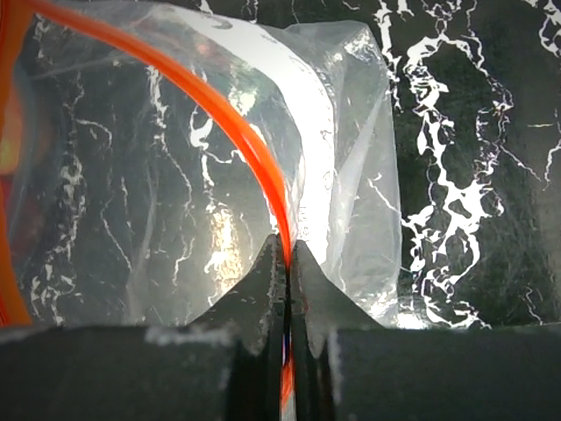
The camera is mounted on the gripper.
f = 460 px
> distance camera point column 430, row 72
Around 325 millimetres
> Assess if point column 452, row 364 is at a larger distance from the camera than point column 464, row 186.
No
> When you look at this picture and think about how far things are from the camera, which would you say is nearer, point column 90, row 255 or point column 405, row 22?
Point column 405, row 22
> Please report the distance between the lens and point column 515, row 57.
Around 310 millimetres
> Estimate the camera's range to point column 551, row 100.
Around 306 millimetres
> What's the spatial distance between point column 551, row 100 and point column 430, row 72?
Around 85 millimetres
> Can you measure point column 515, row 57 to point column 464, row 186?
Around 97 millimetres
